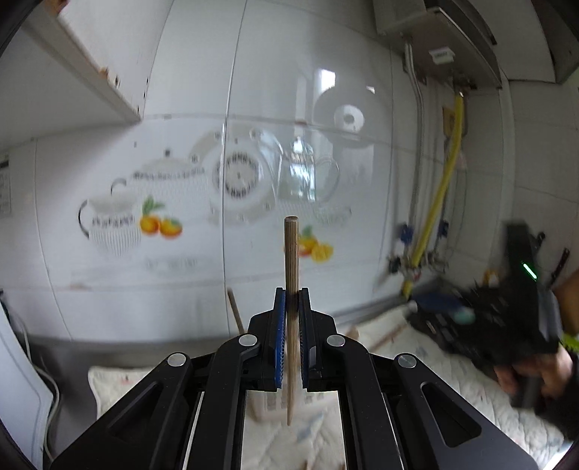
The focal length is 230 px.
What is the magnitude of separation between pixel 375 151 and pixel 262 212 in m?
0.253

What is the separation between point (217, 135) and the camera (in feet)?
0.967

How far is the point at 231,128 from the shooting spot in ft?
0.984

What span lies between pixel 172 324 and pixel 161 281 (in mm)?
84

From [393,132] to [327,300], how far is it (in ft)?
1.240

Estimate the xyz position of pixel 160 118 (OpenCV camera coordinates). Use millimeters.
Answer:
(-178, -161, 254)

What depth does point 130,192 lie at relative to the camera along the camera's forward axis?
0.263 metres

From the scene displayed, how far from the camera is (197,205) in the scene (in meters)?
0.310

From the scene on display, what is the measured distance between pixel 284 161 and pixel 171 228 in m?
0.196

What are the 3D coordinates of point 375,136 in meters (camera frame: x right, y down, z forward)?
(0.167, -0.193, 0.402)

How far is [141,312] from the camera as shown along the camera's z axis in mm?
308

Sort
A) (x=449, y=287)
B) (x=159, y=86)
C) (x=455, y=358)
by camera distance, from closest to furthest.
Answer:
1. (x=159, y=86)
2. (x=455, y=358)
3. (x=449, y=287)

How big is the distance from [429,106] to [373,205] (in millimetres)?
338

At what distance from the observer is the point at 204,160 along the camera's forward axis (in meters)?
0.297

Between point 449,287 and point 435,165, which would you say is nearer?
point 435,165

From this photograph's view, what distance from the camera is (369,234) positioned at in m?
0.456

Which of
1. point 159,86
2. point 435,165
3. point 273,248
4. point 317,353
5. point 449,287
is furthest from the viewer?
point 449,287

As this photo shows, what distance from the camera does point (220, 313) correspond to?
36.7cm

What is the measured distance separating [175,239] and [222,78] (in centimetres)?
24.6

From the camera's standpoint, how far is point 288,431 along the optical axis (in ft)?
0.928

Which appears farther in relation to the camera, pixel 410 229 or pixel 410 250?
pixel 410 250

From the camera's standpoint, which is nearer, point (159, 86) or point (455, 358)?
point (159, 86)

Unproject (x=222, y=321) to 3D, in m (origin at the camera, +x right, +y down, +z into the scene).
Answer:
(-0.117, 0.151, 0.372)
